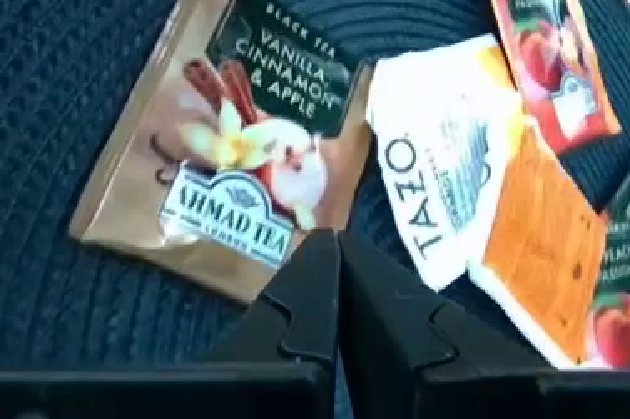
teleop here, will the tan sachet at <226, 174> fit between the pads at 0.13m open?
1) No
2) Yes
2)
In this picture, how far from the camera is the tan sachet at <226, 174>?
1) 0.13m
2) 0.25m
1)
